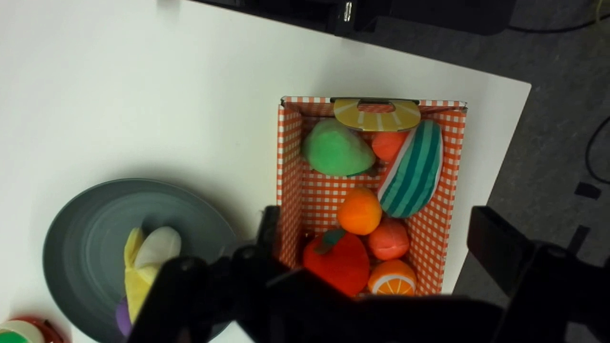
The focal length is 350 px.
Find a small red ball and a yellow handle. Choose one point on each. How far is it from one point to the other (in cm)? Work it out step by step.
Small red ball: pixel (388, 144), depth ≈ 38.6 cm
Yellow handle: pixel (376, 123), depth ≈ 31.1 cm
Gap in the image plane ≈ 3.1 cm
Depth gap = 38.6 − 31.1 = 7.5 cm
Straight-line distance = √(gap in the image plane² + depth gap²) = √(3.1² + 7.5²) = 8.1 cm
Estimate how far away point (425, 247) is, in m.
0.400
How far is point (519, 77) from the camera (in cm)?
113.9
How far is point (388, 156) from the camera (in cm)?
39.2
